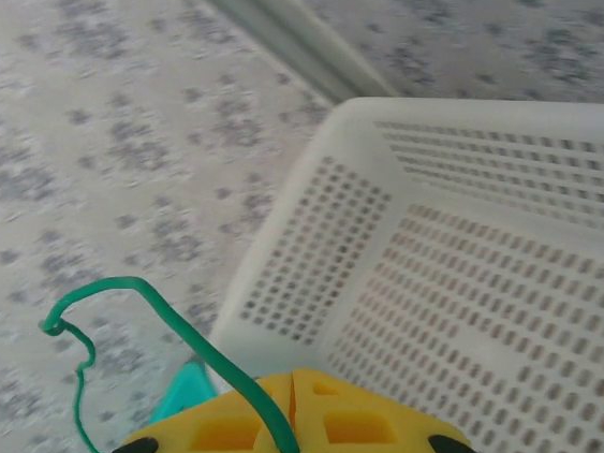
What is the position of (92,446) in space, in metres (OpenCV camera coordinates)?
(-0.194, 0.203, 0.375)

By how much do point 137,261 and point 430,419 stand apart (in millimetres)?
326

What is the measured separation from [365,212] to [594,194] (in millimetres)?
189

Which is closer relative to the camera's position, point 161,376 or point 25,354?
point 25,354

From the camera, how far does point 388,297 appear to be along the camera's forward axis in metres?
0.37

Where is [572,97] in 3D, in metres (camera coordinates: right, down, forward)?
(0.167, -0.080, 0.264)

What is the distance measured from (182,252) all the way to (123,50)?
0.17 m

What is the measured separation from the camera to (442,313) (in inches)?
12.90

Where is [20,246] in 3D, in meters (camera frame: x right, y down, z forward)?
(-0.209, 0.015, 0.302)

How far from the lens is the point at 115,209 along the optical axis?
331 millimetres

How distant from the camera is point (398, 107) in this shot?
30.8cm

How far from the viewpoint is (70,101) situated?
0.966ft

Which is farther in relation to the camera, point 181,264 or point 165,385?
point 165,385

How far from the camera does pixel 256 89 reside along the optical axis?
366 mm

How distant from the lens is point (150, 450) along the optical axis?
60 mm

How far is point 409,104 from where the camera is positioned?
300 millimetres

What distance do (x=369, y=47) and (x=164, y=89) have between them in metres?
0.17

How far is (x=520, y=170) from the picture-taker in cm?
26.6

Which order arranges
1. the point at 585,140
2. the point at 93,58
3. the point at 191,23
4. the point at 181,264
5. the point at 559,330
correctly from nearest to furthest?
the point at 585,140 < the point at 559,330 < the point at 93,58 < the point at 191,23 < the point at 181,264

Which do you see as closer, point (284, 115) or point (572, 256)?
point (572, 256)

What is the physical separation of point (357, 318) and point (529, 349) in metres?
0.15

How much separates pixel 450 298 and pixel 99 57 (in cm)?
31.8

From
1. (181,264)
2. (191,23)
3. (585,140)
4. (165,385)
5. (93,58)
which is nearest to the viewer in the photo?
(585,140)
